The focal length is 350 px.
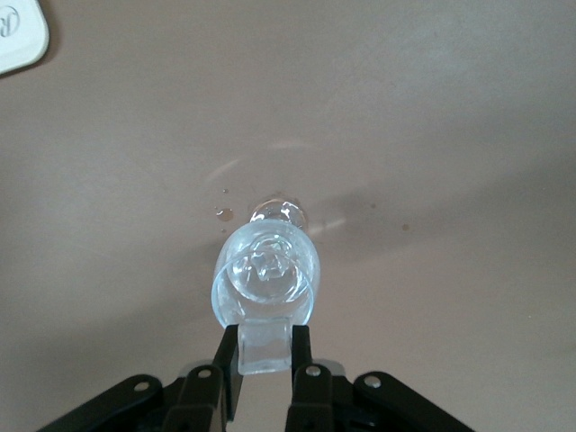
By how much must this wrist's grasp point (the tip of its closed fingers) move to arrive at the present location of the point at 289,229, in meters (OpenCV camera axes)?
(0.010, -0.050, 0.113)

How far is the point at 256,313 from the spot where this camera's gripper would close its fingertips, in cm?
9.7

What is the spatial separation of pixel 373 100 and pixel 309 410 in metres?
0.35

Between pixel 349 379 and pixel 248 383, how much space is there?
13.1 cm

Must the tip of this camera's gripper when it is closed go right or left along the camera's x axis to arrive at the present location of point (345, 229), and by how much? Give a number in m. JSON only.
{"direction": "right", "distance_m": 0.075}

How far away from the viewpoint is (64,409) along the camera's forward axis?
0.47 meters

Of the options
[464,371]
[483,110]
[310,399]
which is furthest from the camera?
[464,371]

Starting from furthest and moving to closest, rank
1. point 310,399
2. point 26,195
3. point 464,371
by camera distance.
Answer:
1. point 464,371
2. point 26,195
3. point 310,399

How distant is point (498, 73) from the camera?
14.47 inches

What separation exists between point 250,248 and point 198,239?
165 mm

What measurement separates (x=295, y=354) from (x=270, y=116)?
301mm

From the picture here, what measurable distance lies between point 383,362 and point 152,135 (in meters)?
0.39

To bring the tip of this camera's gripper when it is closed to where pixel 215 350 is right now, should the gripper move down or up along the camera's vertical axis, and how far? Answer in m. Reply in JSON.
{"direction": "down", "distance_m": 0.110}

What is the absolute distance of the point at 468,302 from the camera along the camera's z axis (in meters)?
0.42

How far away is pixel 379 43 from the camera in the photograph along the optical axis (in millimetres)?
365

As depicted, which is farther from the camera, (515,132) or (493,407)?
(493,407)

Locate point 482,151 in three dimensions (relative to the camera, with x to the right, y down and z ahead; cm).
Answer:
(21.4, -7.3, 38.4)

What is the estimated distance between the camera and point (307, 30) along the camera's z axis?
364 millimetres

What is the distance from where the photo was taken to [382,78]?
1.220ft

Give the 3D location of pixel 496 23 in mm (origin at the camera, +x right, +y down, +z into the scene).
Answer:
(214, -201, 358)

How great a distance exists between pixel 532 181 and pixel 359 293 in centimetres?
23.3

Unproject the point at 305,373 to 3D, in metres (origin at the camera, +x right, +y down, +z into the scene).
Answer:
(0.005, 0.052, 0.116)

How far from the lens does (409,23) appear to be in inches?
14.20

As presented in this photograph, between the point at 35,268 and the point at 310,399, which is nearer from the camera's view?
the point at 310,399

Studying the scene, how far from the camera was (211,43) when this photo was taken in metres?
0.37

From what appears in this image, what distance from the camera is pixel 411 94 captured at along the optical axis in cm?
37.4

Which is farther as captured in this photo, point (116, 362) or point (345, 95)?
point (116, 362)
